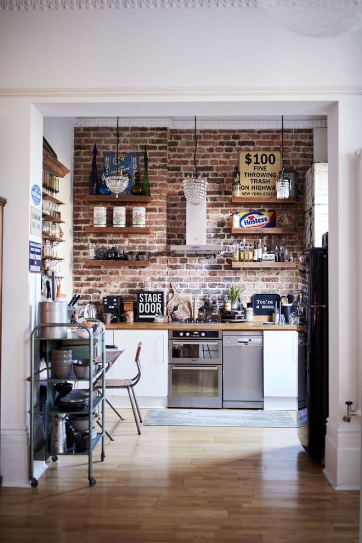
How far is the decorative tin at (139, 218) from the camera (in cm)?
603.5
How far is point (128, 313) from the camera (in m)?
6.05
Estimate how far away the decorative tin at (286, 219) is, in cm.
618.0
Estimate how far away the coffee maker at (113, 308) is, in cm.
608.2
